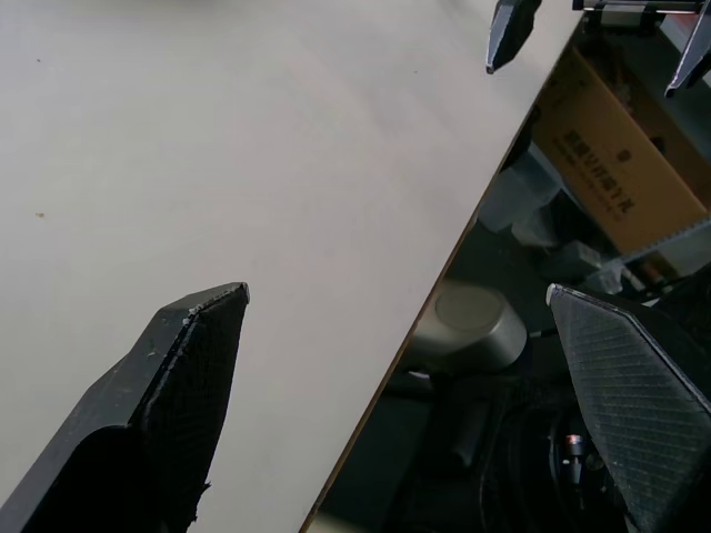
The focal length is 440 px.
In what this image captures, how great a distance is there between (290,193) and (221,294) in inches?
3.75

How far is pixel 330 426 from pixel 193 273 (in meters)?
0.066

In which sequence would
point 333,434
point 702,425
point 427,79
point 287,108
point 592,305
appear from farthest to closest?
point 427,79 → point 287,108 → point 333,434 → point 592,305 → point 702,425

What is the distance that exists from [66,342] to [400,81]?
0.212 meters

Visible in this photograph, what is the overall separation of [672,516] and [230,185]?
149mm

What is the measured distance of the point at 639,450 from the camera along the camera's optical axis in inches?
2.72

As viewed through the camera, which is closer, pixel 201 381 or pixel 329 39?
pixel 201 381

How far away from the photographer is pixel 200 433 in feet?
0.241

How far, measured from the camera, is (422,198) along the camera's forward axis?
0.220 m

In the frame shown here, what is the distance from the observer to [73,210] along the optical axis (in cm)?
12.6

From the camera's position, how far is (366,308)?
0.172m

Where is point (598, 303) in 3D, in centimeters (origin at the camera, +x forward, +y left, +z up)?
(8.3, -4.7, -0.8)

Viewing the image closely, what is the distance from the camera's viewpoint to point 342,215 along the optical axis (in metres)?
0.185

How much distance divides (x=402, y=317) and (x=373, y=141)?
9.1 centimetres

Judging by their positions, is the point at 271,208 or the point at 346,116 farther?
the point at 346,116

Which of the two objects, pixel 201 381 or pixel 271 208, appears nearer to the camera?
pixel 201 381

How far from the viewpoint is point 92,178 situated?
13.3 cm

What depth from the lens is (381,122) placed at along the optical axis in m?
0.225

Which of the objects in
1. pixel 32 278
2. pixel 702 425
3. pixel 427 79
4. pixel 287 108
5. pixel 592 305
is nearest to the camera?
pixel 702 425

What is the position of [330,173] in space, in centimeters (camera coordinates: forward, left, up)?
(19.1, 1.1, 3.9)

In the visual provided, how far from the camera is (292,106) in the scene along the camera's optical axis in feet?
0.642

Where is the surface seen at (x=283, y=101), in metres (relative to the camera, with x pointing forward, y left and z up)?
(0.193, 0.032, 0.072)
